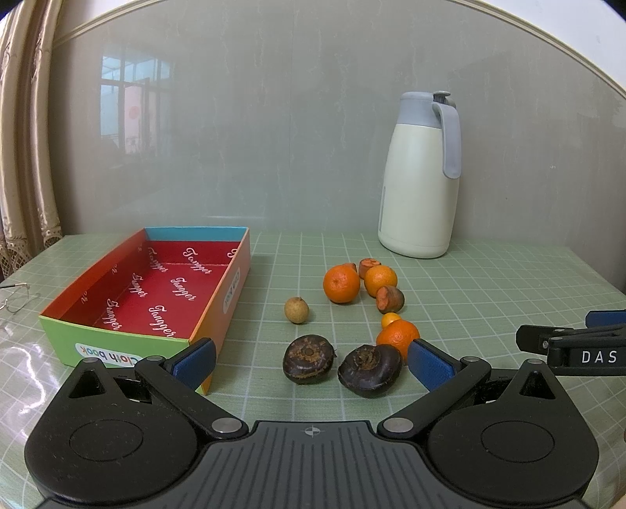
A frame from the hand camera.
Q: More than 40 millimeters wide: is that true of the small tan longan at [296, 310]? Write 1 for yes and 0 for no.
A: 0
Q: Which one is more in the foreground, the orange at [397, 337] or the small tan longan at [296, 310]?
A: The orange
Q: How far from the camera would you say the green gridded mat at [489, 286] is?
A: Roughly 373 millimeters
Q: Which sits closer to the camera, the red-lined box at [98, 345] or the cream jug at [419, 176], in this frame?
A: The red-lined box
